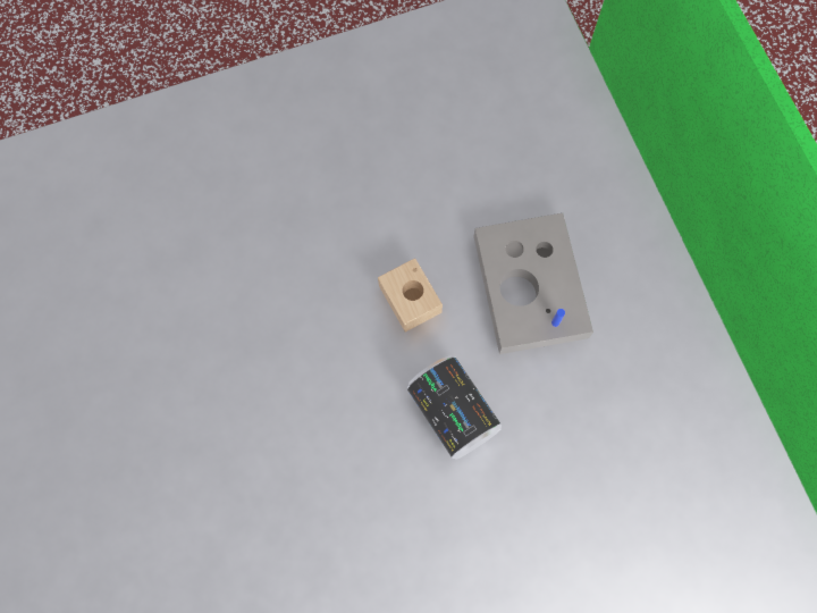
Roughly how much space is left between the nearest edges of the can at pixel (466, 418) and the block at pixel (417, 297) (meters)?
0.067 m
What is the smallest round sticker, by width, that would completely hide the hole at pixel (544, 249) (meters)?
0.023 m
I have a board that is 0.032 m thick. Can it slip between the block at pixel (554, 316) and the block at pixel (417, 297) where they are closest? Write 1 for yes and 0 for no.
1
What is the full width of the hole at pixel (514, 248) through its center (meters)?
0.024 m
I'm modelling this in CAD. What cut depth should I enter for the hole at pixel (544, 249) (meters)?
0.023 m
